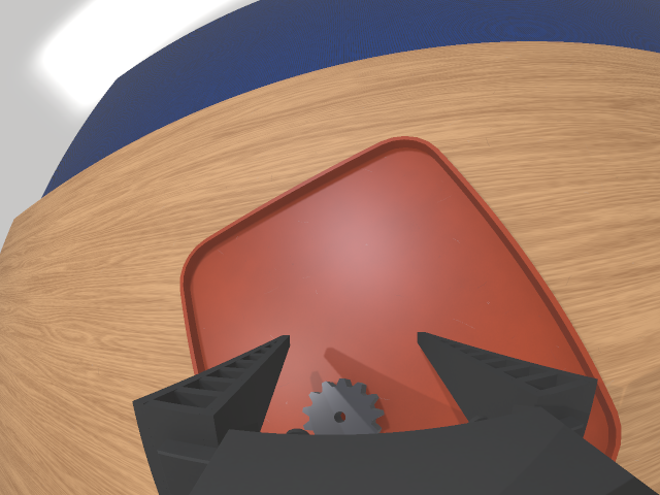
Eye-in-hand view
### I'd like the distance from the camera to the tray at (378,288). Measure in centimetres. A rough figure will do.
About 19 centimetres.

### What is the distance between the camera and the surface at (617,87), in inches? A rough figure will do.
About 8 inches.

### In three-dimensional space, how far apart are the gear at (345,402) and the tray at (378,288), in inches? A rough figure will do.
About 3 inches.

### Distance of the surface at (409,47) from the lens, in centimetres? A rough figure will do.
About 163 centimetres.

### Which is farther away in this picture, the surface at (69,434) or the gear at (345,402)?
The surface at (69,434).

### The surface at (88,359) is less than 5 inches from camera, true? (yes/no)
No.

